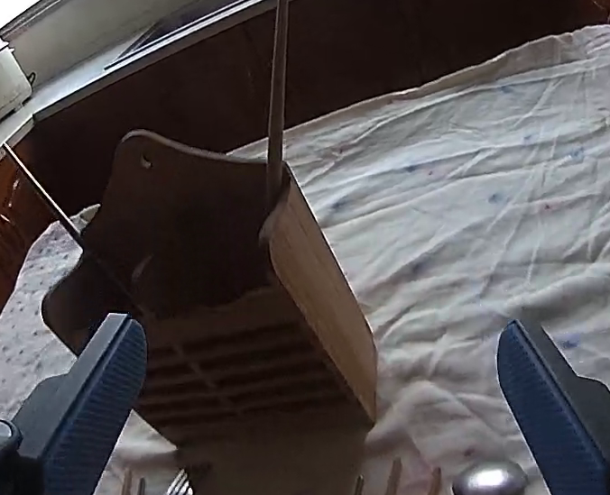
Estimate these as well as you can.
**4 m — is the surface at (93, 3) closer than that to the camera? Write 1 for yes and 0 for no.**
1

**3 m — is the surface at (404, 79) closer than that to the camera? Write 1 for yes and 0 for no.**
1

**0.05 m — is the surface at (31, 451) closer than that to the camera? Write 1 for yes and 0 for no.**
0

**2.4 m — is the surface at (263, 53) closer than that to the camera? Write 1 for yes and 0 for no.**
1

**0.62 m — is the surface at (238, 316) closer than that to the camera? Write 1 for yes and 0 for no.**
1

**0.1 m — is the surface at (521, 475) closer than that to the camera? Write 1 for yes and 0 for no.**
0

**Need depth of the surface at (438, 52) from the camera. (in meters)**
1.21

